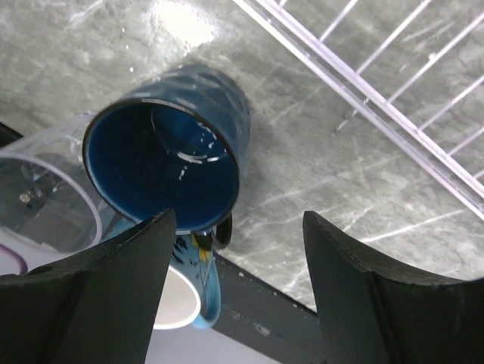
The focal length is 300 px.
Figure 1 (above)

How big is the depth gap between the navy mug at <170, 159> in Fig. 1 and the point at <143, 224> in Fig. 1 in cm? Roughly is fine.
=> 11 centimeters
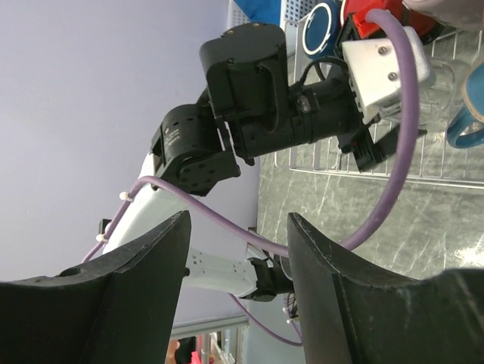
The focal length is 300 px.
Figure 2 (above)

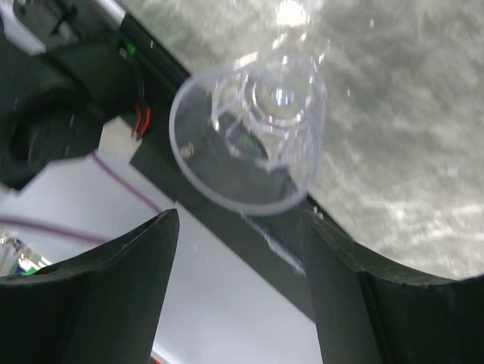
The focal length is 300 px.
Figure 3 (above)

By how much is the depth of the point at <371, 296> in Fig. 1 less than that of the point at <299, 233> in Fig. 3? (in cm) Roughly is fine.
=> 23 centimeters
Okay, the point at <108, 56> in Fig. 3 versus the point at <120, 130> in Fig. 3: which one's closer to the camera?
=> the point at <108, 56> in Fig. 3
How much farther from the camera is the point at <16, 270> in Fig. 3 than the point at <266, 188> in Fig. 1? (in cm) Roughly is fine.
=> 35 centimeters
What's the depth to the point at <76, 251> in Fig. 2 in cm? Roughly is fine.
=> 79 centimeters
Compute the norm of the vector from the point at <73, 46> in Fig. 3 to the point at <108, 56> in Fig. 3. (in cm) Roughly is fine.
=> 2 centimeters
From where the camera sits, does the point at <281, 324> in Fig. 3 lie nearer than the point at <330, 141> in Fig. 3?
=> no
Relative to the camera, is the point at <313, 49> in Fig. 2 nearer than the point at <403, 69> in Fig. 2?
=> no
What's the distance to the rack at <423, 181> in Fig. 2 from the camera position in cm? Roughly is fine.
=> 41 centimeters
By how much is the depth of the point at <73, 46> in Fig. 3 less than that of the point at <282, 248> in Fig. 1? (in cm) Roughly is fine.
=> 10 centimeters
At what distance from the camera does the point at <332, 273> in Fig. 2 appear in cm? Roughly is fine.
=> 7 centimeters
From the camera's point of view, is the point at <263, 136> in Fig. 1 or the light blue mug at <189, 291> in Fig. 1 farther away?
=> the point at <263, 136> in Fig. 1
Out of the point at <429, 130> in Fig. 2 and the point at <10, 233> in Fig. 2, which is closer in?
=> the point at <429, 130> in Fig. 2
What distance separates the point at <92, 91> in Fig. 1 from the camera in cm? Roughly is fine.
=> 23 centimeters
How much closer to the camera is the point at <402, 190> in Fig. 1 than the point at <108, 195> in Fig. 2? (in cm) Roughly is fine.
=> 55 centimeters
